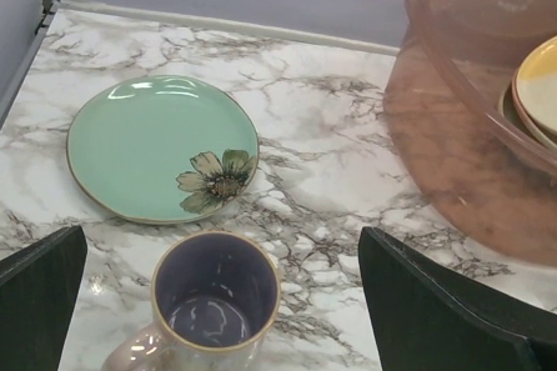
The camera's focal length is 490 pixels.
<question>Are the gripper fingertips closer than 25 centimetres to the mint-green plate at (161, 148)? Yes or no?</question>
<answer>no</answer>
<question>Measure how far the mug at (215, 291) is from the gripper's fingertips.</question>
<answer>24.9 centimetres</answer>
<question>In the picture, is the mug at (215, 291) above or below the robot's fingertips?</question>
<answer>below</answer>
